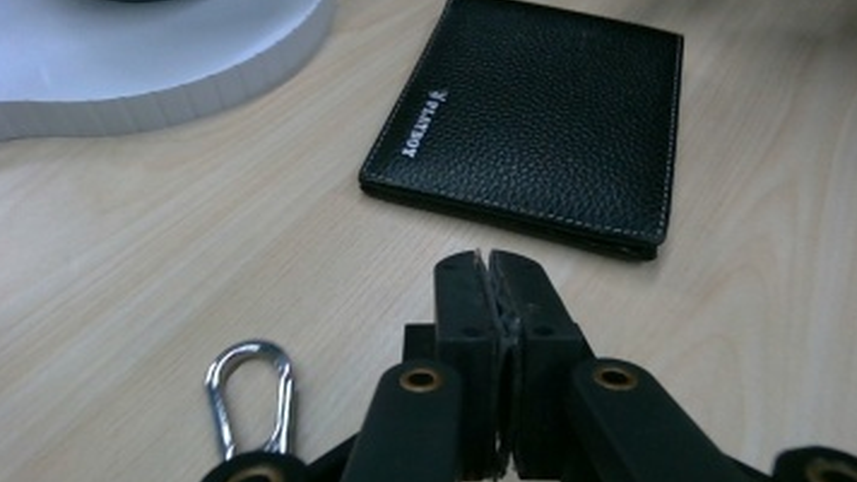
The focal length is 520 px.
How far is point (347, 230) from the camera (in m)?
0.168
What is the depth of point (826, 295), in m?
0.162
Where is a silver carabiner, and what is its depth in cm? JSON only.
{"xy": [256, 348], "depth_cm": 14.0}
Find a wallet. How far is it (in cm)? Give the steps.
Pixel: (525, 143)
Edge pixels: (405, 86), (672, 150)
Apparent size = √((672 − 405)² + (150 − 86)²) = 275 px
Real size ≈ 9.7 cm
Depth = focal length × real size / apparent size = 520 × 9.7 / 275 = 18.3 cm
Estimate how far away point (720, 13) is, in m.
0.261
